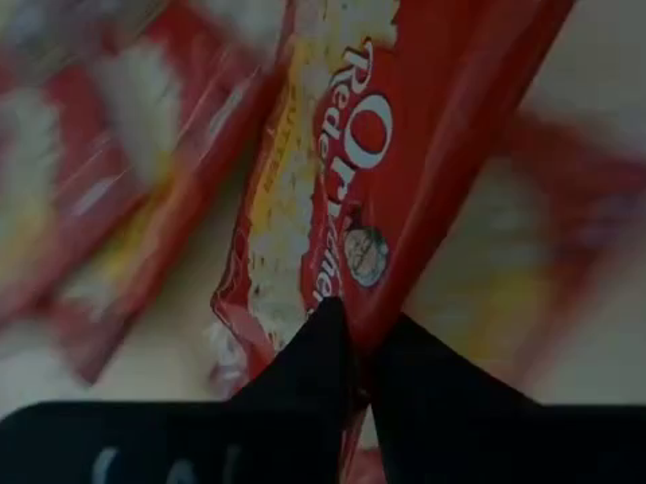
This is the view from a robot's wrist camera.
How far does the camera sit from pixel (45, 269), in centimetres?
approx. 18.3 cm

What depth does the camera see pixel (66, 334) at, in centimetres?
approx. 19.4 cm

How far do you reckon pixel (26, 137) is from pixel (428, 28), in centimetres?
approx. 17.7 cm

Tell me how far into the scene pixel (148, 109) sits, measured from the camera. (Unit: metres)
approx. 0.161 m

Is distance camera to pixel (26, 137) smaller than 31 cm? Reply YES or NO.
YES

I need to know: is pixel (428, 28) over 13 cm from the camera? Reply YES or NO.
NO

